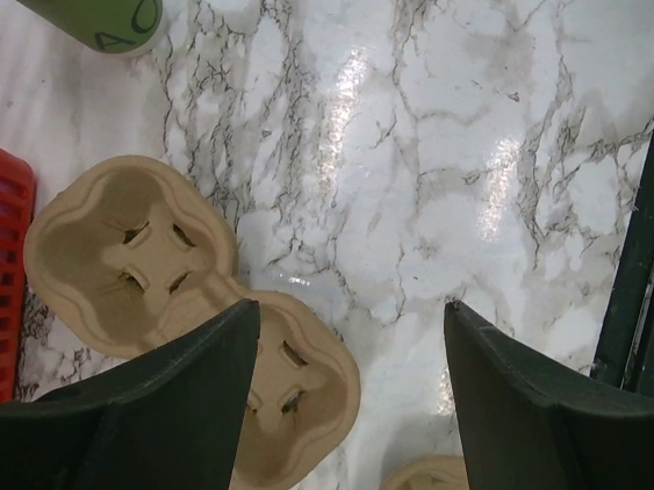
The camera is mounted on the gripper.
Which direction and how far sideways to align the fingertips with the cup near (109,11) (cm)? I'd say 14.6 cm to the left.
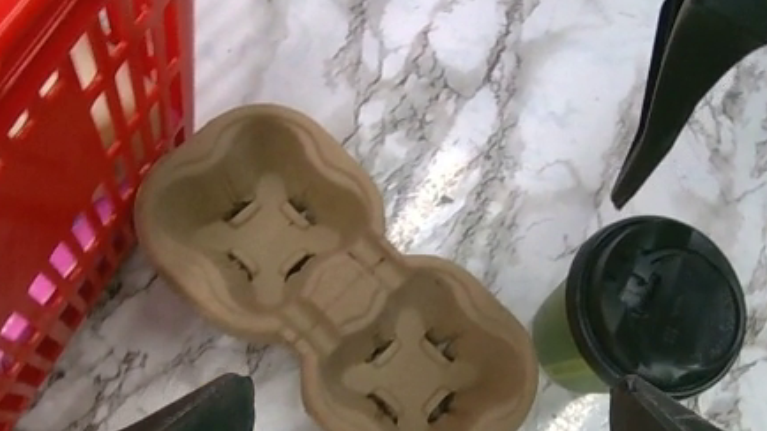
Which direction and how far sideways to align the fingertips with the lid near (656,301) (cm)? I'd say 9.8 cm to the right.
